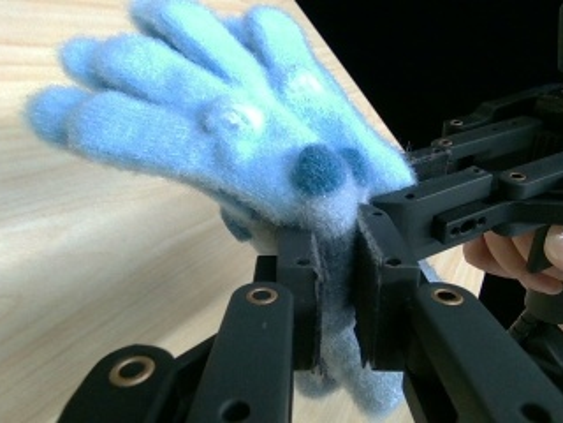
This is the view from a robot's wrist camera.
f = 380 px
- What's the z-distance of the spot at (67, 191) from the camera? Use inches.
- 7.8 inches
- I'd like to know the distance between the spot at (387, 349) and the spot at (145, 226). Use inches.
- 6.7 inches
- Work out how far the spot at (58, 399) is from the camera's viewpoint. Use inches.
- 6.1 inches
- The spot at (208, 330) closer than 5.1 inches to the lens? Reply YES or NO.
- NO
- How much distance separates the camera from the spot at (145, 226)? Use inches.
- 8.5 inches
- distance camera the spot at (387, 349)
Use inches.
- 3.0 inches
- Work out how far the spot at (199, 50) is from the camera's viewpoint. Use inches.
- 3.7 inches
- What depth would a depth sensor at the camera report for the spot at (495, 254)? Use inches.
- 7.2 inches
